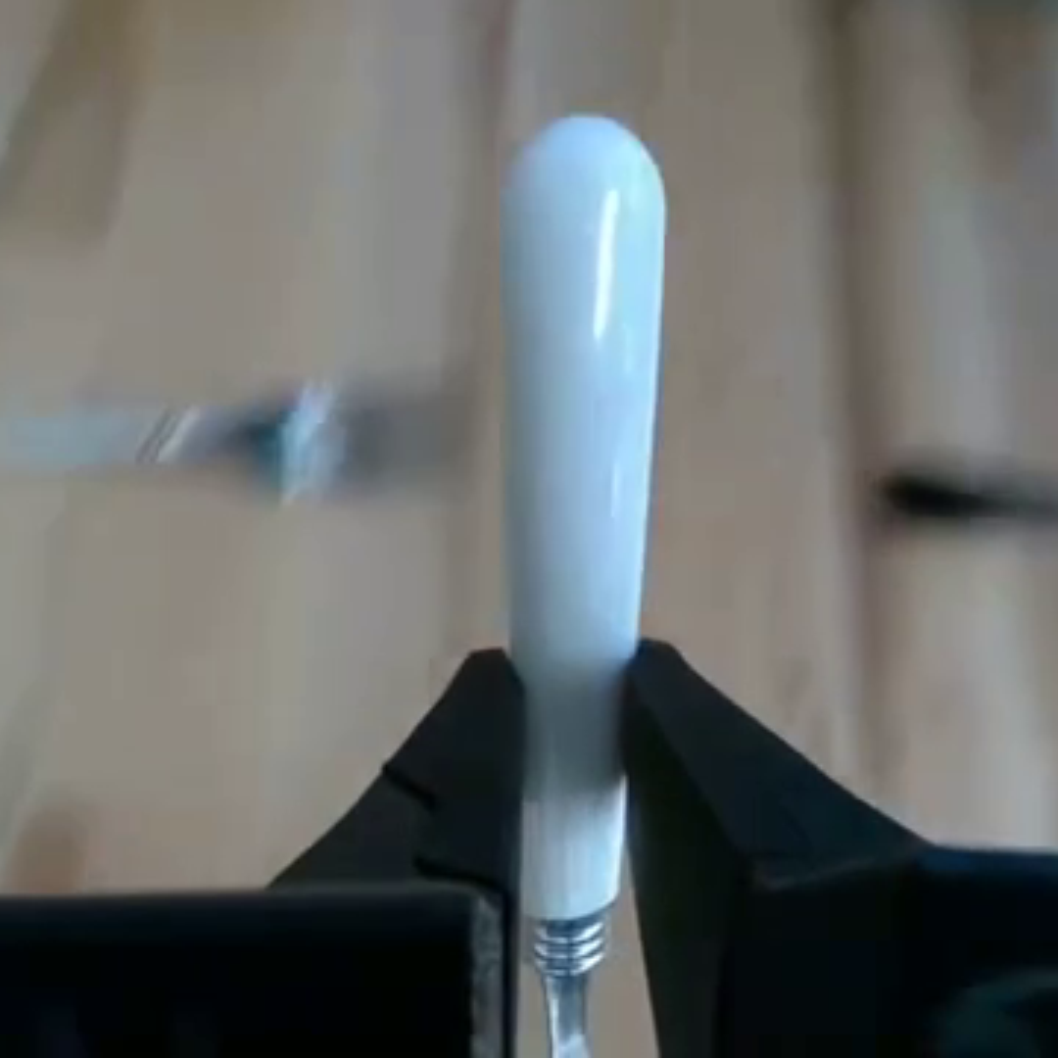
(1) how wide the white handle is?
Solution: Just about 0.5 inches.
